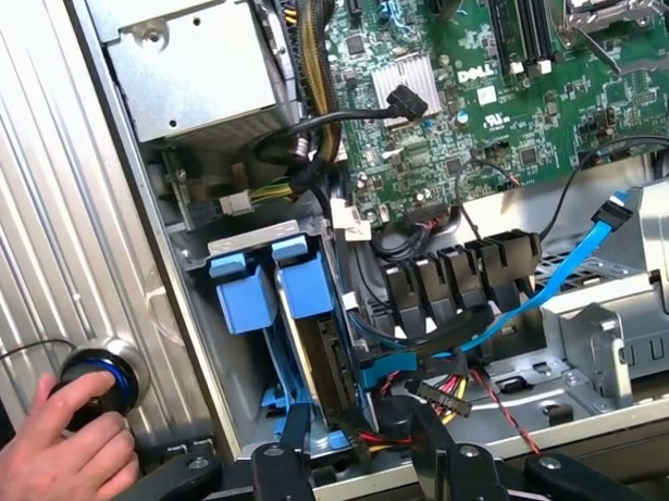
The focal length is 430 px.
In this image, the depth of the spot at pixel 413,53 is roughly 0.321 meters.
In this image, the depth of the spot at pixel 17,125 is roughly 0.351 meters.
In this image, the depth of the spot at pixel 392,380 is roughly 0.272 meters.
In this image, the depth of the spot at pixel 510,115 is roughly 0.334 meters.
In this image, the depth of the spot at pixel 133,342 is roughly 0.383 meters.
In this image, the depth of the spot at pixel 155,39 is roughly 0.182 meters.
